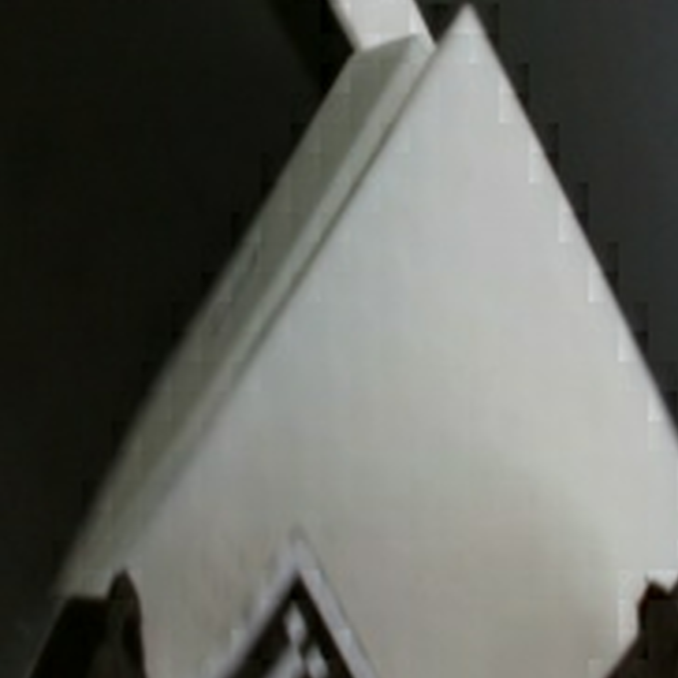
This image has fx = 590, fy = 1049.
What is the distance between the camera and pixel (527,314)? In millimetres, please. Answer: Approx. 85 millimetres.
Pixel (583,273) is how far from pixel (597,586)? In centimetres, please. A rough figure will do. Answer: Approx. 3 centimetres.
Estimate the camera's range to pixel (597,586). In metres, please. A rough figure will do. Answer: Approx. 0.09 metres.
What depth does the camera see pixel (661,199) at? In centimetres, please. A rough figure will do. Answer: Approx. 26 centimetres.
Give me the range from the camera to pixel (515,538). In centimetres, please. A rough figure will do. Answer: Approx. 9 centimetres.
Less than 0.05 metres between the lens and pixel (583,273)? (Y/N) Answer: N.
